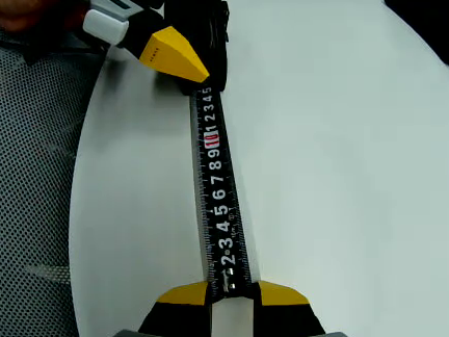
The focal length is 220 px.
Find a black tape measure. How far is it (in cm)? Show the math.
Position in the image: (220, 221)
Edges: (197, 197), (236, 190)
Size in pixels = √((236 - 197)² + (197 - 190)²) = 40 px
Actual size ≈ 2.4 cm
Distance from the camera = focal length × actual size / size in pixels = 220 × 2.4 / 40 = 13.2 cm
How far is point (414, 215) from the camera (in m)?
0.137
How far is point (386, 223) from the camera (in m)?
0.137
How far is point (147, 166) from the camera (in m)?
0.159
